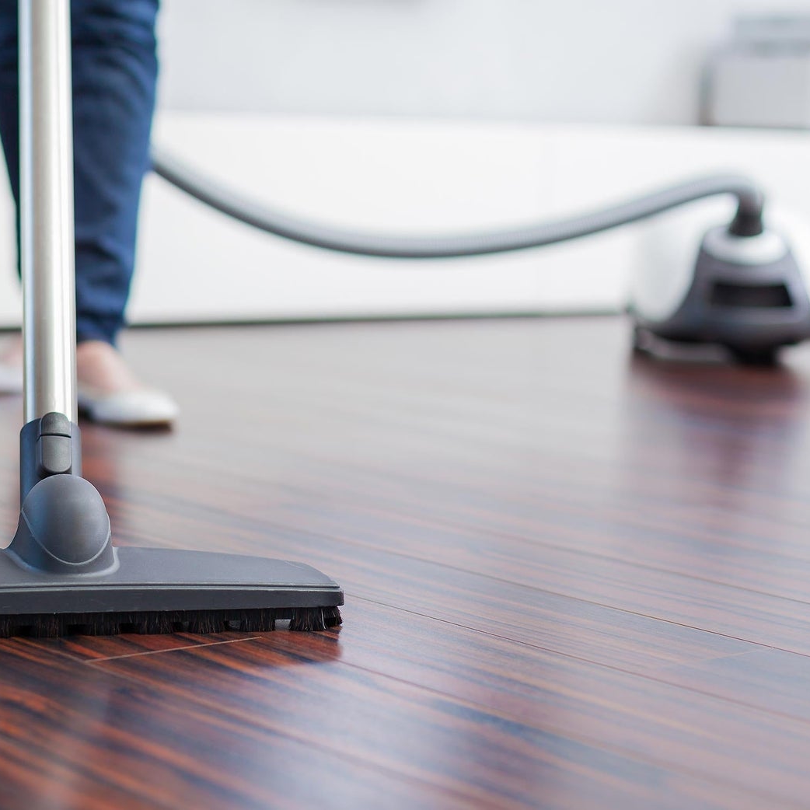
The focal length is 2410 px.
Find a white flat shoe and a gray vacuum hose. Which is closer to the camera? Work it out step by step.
White flat shoe: at (128, 407), depth ≈ 220.4 cm
Gray vacuum hose: at (466, 241), depth ≈ 275.9 cm
Compare the depths: 220.4 < 275.9
Closer to the camera: white flat shoe
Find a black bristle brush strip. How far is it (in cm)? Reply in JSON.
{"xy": [58, 622], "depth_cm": 149.0}
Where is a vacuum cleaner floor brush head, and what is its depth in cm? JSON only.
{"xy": [60, 598], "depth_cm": 148.1}
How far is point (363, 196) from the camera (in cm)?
353.4
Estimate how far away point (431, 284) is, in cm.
362.3
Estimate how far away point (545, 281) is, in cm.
374.4
